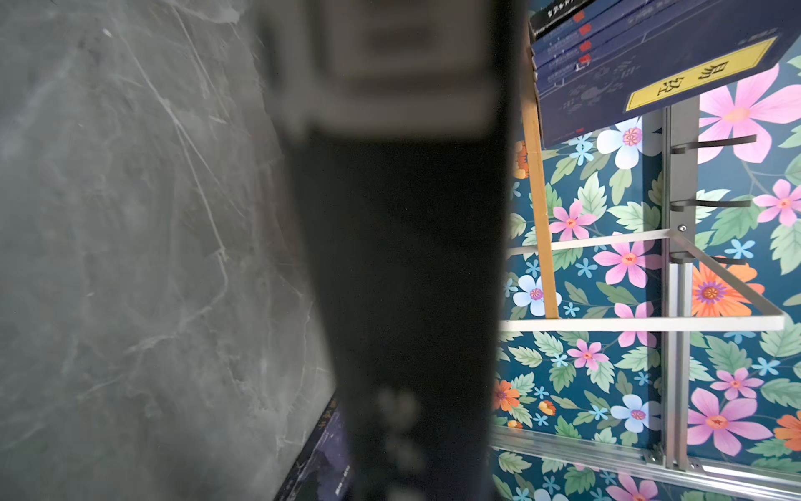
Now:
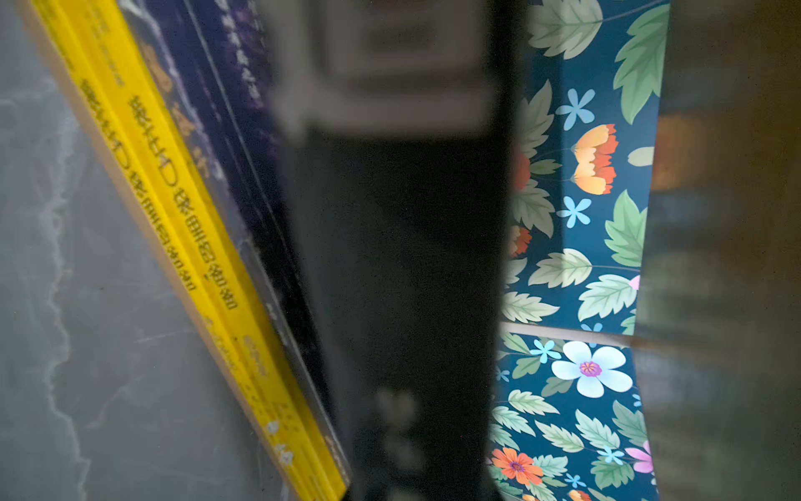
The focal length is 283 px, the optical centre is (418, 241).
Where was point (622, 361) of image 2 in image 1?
[553, 283]
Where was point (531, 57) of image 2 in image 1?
hidden
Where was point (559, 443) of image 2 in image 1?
[526, 361]
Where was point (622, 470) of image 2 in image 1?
[568, 371]
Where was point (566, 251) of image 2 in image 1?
[510, 214]
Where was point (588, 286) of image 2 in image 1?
[526, 235]
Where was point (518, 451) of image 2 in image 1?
on the gripper
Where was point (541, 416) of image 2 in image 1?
[511, 341]
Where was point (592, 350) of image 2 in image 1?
[535, 279]
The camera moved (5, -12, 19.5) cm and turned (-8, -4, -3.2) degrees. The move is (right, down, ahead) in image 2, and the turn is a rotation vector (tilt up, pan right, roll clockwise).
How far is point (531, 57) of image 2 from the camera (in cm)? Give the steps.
Match in image 1: hidden, so can't triangulate
Depth ≈ 26.2 cm
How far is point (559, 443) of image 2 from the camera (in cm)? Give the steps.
Match in image 1: (526, 361)
Lens distortion: small, but non-square pixels can throw off triangulation
Depth ≈ 43.8 cm
